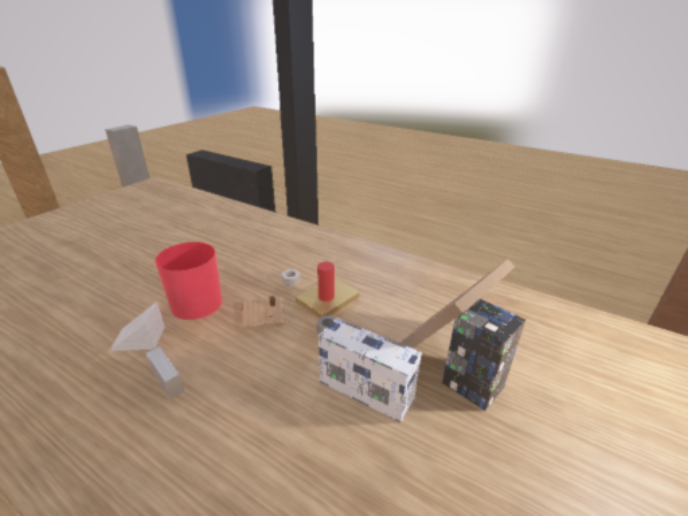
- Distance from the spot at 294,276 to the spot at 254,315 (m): 0.12 m
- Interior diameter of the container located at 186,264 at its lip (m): 0.09 m
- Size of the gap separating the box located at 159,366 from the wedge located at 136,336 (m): 0.04 m
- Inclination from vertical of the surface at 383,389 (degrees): 0°
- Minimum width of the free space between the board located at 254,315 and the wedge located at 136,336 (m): 0.13 m
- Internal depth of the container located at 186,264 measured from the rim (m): 0.09 m
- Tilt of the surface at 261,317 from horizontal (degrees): 2°
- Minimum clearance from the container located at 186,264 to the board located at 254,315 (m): 0.04 m
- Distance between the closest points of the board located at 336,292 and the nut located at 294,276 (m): 0.04 m
